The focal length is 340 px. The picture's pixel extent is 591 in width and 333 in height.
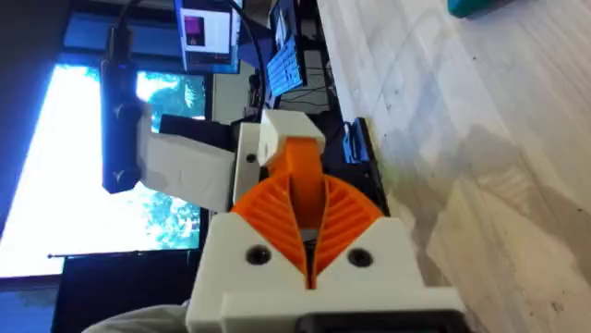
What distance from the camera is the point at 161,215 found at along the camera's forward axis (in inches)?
97.78

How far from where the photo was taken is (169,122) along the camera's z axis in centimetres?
32.4

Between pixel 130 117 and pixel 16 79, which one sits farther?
pixel 16 79

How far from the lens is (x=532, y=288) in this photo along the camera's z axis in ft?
0.744

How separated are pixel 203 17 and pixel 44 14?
1429 millimetres

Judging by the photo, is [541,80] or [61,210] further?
[61,210]

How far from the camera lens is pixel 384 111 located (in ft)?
1.373

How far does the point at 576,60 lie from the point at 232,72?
4.620 feet

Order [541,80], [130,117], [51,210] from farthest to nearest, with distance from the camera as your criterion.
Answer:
1. [51,210]
2. [130,117]
3. [541,80]

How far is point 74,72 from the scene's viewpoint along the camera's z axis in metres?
2.222

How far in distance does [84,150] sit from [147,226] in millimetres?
676

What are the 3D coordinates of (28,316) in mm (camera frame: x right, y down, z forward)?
(-1019, 583, 1269)

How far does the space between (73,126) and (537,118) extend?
2.523 metres

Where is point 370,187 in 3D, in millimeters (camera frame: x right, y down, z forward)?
(89, 32, 421)

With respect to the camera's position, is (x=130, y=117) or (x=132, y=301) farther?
(x=132, y=301)

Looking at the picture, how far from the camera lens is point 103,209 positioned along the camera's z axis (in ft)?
6.908

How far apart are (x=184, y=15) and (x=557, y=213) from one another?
53.26 inches

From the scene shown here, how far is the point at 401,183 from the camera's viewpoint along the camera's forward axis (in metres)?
0.384

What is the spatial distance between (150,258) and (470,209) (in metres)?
1.308

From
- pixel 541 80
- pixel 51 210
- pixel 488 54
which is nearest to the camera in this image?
pixel 541 80

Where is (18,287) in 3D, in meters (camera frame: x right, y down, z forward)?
(-1.073, 0.481, 1.292)

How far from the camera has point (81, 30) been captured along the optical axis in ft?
6.910

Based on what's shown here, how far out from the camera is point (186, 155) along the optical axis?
0.986ft
